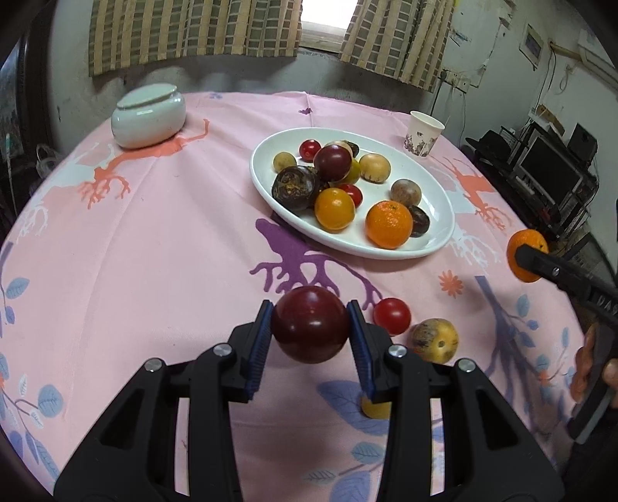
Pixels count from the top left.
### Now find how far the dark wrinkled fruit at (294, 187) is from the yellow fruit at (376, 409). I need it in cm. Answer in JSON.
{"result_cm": 18.8}

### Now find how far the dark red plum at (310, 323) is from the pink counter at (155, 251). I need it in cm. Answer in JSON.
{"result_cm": 16.1}

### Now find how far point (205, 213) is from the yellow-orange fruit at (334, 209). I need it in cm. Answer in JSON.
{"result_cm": 12.5}

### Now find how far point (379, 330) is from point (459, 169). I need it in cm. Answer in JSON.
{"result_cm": 48.1}

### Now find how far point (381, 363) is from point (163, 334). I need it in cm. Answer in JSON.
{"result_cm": 14.6}

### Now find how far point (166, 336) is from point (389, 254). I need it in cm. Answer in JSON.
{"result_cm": 18.1}

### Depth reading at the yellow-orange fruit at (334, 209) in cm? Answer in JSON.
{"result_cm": 20.5}

